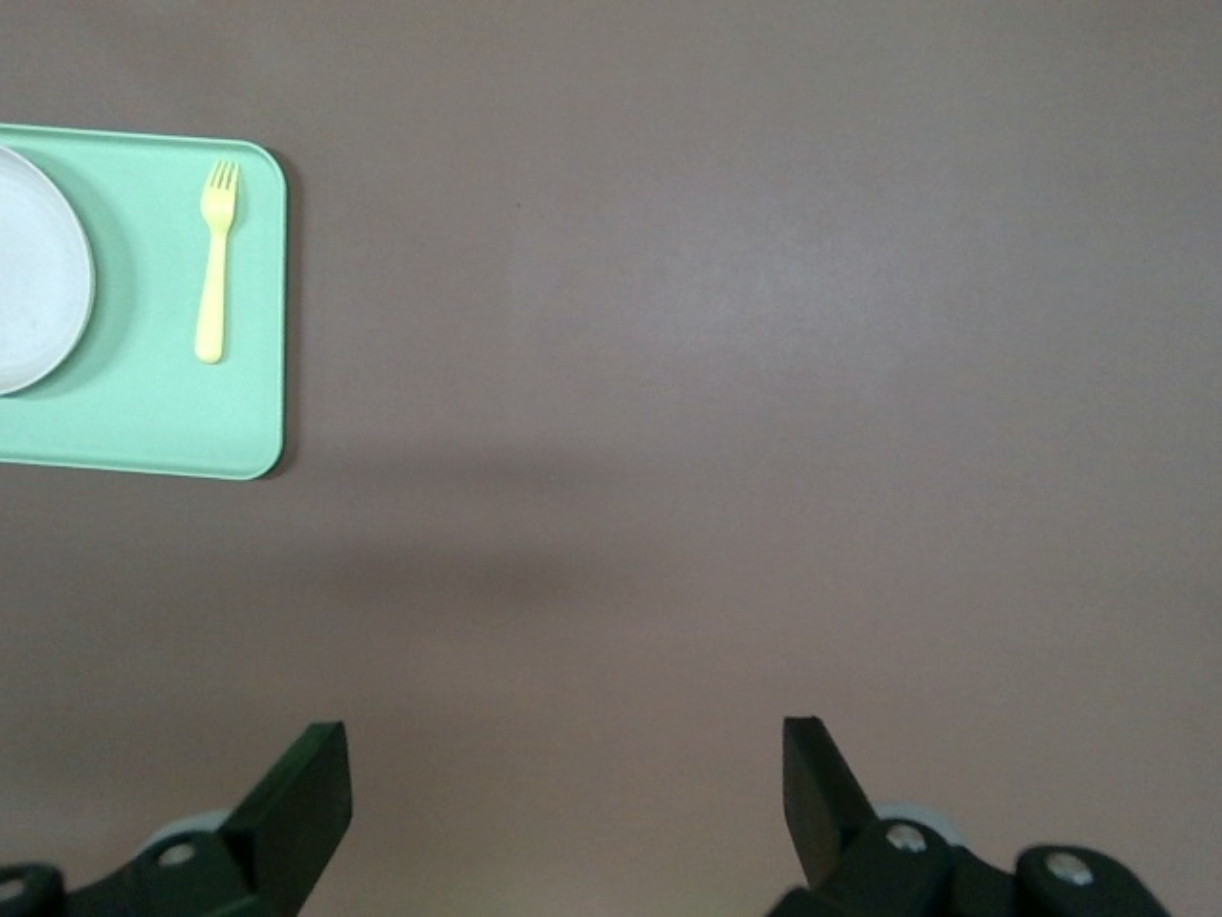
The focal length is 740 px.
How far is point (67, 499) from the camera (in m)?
0.62
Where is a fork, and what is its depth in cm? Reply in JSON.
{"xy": [214, 258], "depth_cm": 58.1}
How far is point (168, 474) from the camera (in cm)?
61.2
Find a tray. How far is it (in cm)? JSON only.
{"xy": [174, 409], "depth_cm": 60.0}
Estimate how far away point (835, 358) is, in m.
0.58
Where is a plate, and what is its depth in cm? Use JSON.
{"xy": [33, 270], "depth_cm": 58.1}
